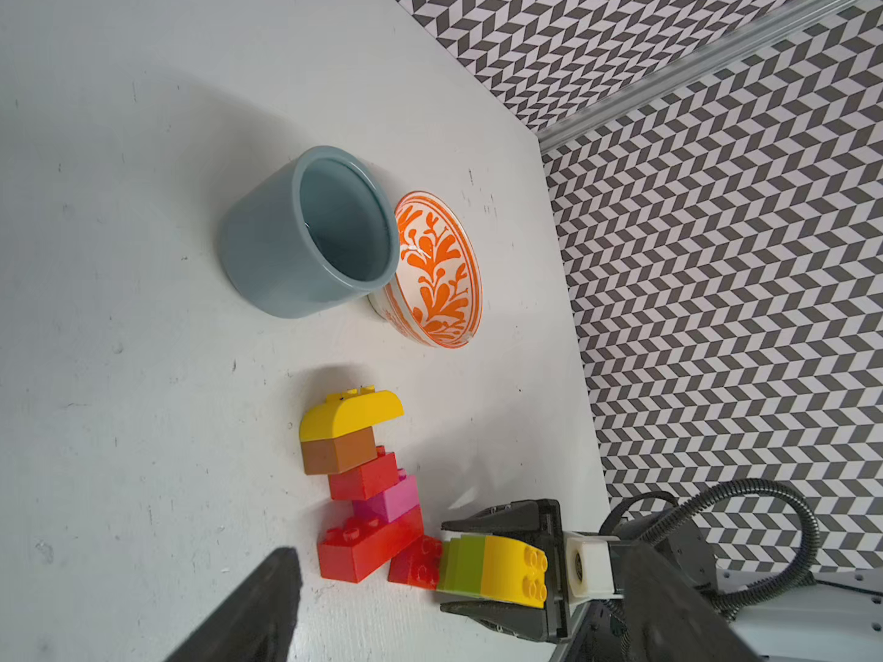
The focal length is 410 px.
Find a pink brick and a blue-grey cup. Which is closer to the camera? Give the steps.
Pink brick: at (395, 500), depth ≈ 27.6 cm
Blue-grey cup: at (330, 199), depth ≈ 24.9 cm
Comparison: 24.9 < 27.6
Answer: blue-grey cup
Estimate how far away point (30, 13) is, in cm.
18.7
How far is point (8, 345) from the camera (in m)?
0.161
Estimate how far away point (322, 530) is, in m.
0.261
